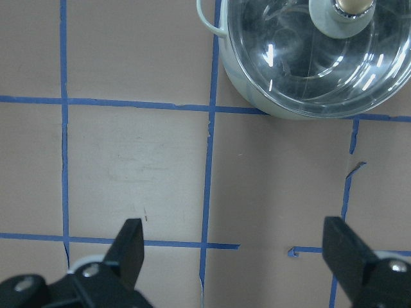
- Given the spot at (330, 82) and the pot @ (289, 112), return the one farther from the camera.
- My answer is the spot at (330, 82).
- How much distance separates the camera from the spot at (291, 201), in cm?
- That's 51.3 cm.
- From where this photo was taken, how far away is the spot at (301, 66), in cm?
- Its depth is about 42.8 cm.
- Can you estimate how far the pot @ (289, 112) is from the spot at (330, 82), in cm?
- approx 10.7 cm
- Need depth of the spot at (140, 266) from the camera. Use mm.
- That's 139 mm.
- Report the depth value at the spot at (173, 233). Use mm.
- The depth is 518 mm.
